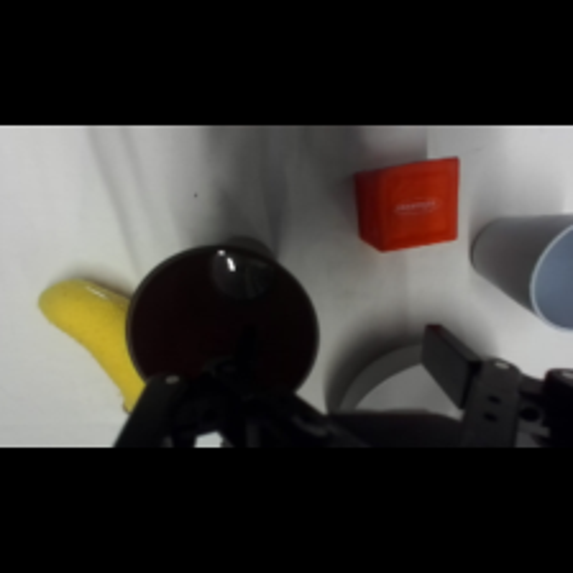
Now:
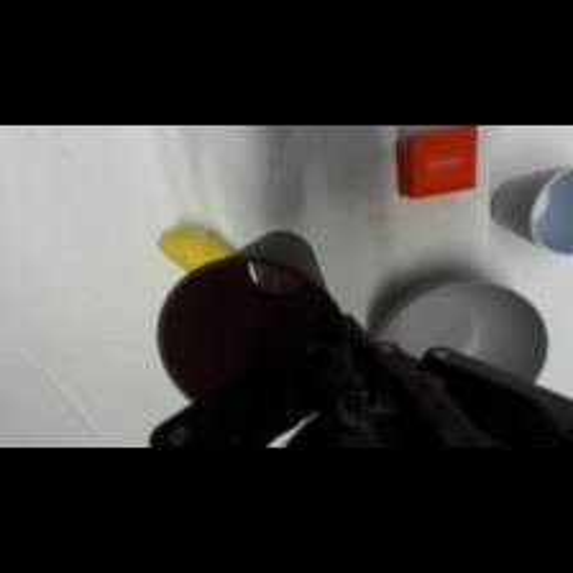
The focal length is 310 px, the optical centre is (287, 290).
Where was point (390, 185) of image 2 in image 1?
[349, 226]
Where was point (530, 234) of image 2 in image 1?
[529, 302]
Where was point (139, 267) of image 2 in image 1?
[17, 331]
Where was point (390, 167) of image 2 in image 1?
[348, 204]
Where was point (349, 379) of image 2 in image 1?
on the gripper
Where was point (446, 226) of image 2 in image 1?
[419, 276]
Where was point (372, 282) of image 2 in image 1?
[330, 344]
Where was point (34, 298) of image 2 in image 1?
out of view
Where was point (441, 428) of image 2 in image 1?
on the gripper
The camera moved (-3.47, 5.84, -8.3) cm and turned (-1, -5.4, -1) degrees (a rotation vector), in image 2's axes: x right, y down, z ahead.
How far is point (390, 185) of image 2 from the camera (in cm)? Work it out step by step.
Same point in image 1: (349, 226)
Lens distortion: small
Without the rotation = (349, 226) rotated by (1, 5.4, 1) degrees = (382, 220)
Shift in y = 220 - 185 = 35 px
Pixels from centre = 220 - 290 = -70 px
Depth = (focal length · move down - pixels from centre · move ahead) / shift = (310 · 5.84 - (-70) · (-8.3)) / 35 = (1810.4 - 581) / 35 = 1229.4 / 35 = 35.1 cm
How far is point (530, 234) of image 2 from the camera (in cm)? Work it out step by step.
Same point in image 1: (529, 302)
Lens distortion: small
Without the rotation = (529, 302) rotated by (1, 5.4, 1) degrees = (579, 302)
Shift in y = 302 - 234 = 68 px
Pixels from centre = 302 - 290 = 12 px
Depth = (focal length · move down - pixels from centre · move ahead) / shift = (310 · 5.84 - 12 · (-8.3)) / 68 = (1810.4 - (-99.6)) / 68 = 1910 / 68 = 28.1 cm
